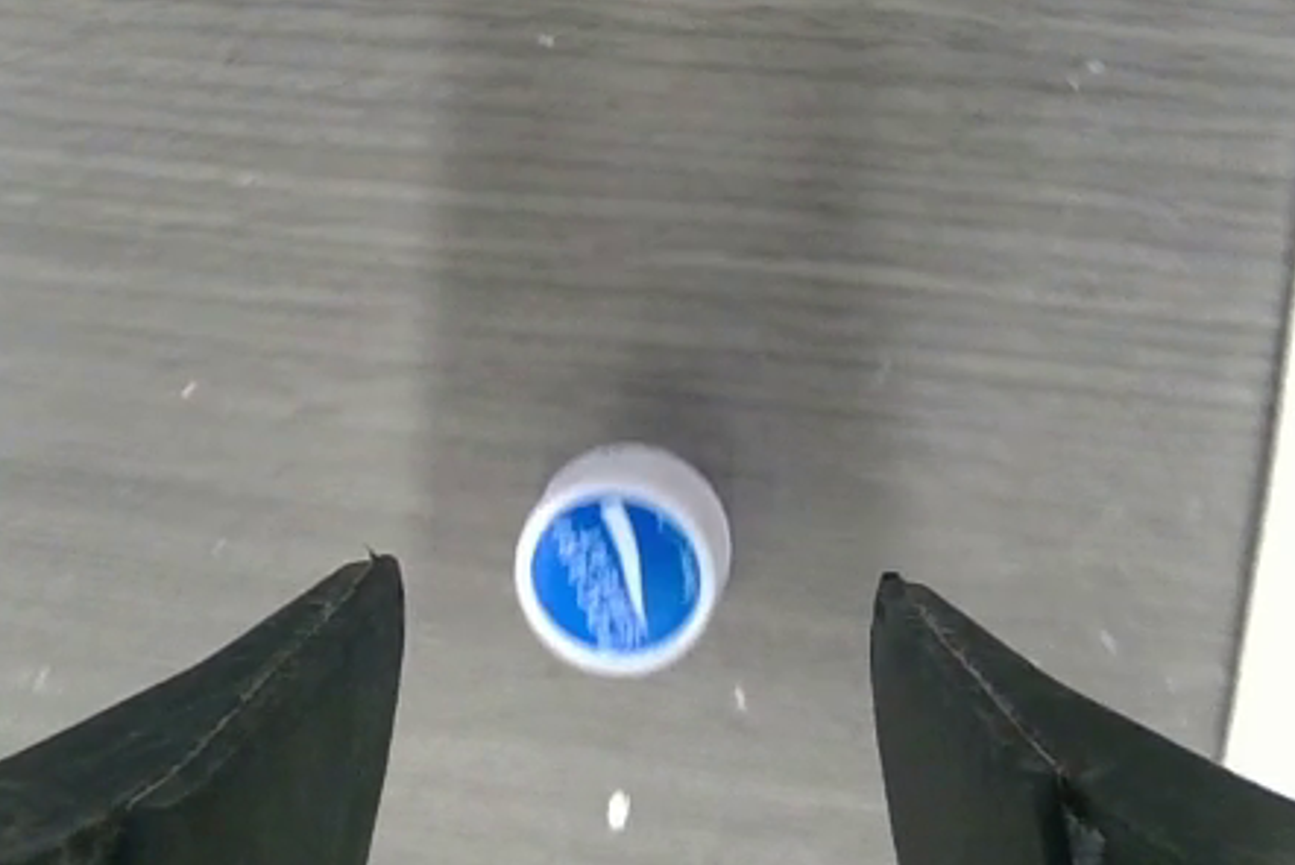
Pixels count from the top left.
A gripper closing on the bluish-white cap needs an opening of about 29 millimetres.
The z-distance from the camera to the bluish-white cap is 178 millimetres.
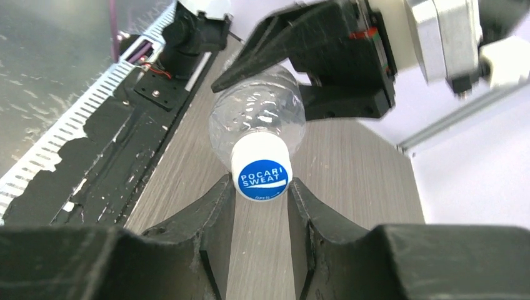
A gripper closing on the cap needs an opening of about 28 millimetres.
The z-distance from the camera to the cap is 126 millimetres.
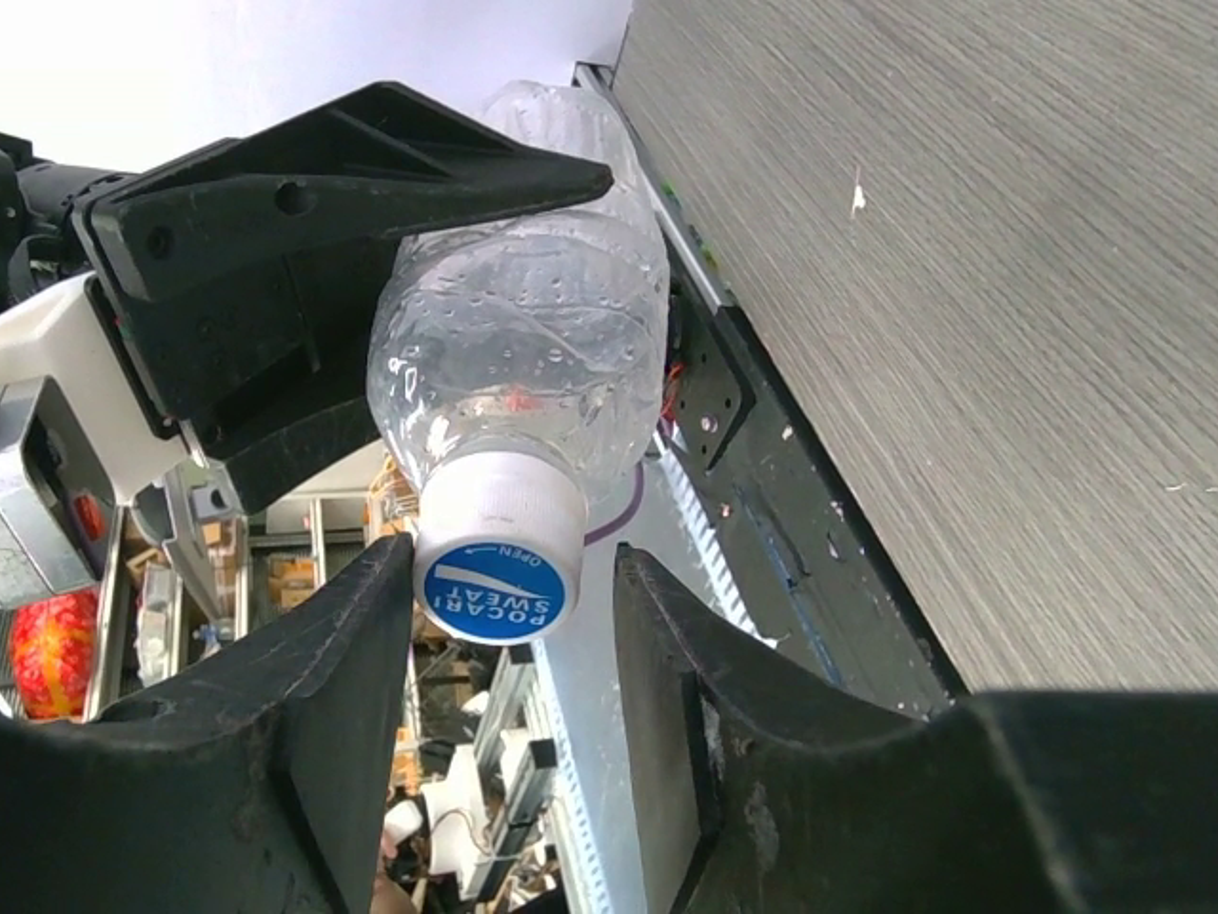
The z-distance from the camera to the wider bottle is 171 millimetres.
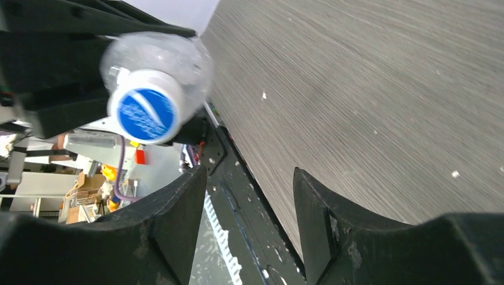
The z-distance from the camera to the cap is 108 millimetres.
